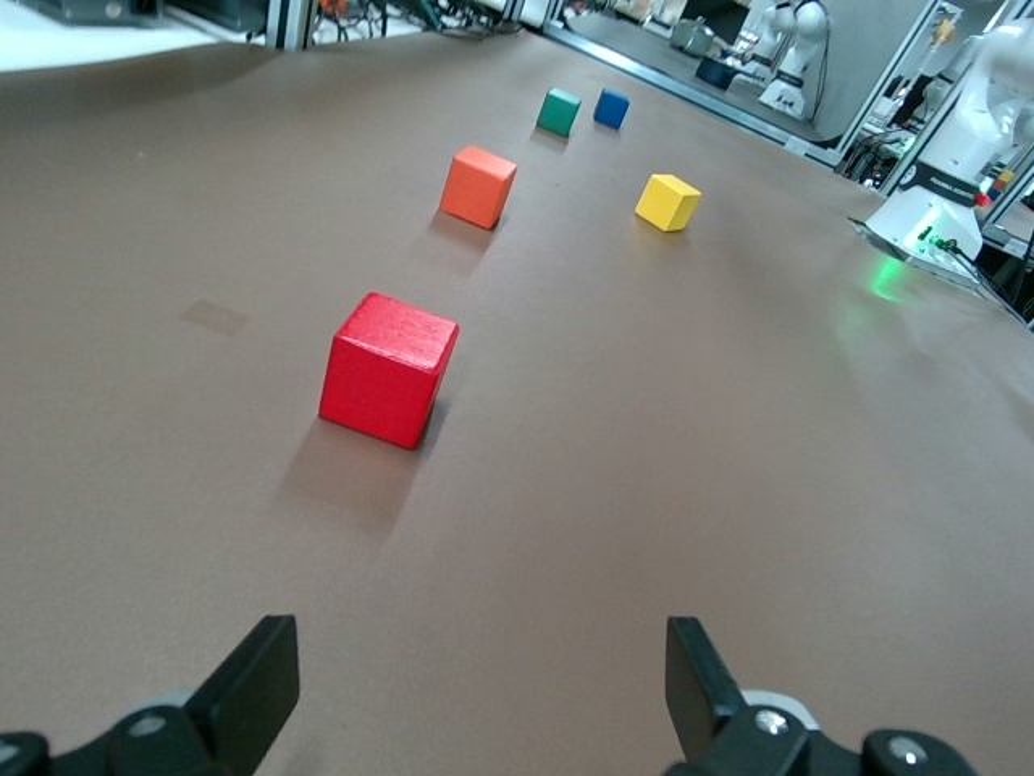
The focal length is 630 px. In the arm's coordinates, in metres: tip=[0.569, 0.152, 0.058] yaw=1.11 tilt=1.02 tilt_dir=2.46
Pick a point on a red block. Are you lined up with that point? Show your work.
Red block: pixel (393, 348)
Going straight down, the gripper lands at: (423, 738)
Gap right in the picture ≈ -0.042 m
Gap up in the picture ≈ 0.147 m
Picture right, in the arm's axes = (cos(yaw), sin(yaw)) = (cos(1.11), sin(1.11)) = (0.445, 0.896)
Picture up, in the arm's axes = (-sin(yaw), cos(yaw)) = (-0.896, 0.445)
Move = gap right × picture right + gap up × picture up = -0.042 × (0.445, 0.896) + 0.147 × (-0.896, 0.445) = (-0.150, 0.028) m
Target = tip + move = (0.569, 0.152) + (-0.150, 0.028) = (0.419, 0.180) m
Distance to move = √((-0.150)² + 0.028²) = 0.153 m
Lined up (within 0.02 m)? 0.153 ≥ 0.02, so no
